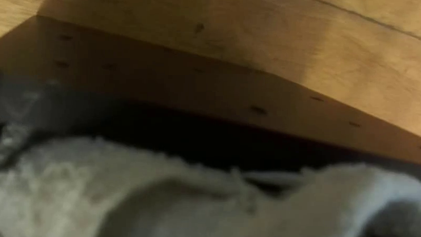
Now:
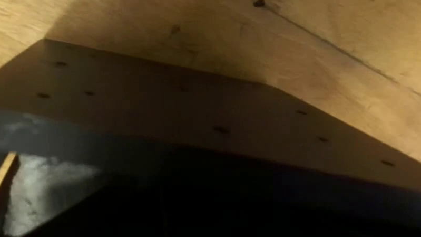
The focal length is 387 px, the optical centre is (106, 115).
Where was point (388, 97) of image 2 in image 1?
out of view
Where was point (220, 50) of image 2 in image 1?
[247, 40]
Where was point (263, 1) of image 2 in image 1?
out of view
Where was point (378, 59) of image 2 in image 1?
[408, 21]
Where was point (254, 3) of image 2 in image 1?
out of view
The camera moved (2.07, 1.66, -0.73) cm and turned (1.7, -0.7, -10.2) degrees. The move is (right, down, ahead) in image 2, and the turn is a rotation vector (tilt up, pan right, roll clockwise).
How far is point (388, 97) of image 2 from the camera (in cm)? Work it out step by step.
Match in image 1: out of view, so can't triangulate
Depth by eye: about 22.6 cm
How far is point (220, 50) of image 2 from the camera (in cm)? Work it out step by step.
Match in image 1: (247, 40)
Lens distortion: small
With the camera's turn undone = (247, 40) rotated by (-1.7, 0.7, 10.2) degrees = (262, 78)
Parallax in x = 262 - 220 = 42 px
Pixels from centre = 262 - 106 = 156 px
Depth = (focal length * move right - pixels from centre * move ahead) / parallax = (387 * 2.07 - 156 * (-0.73)) / 42 = (801.09 - (-113.88)) / 42 = 914.97 / 42 = 21.8 cm
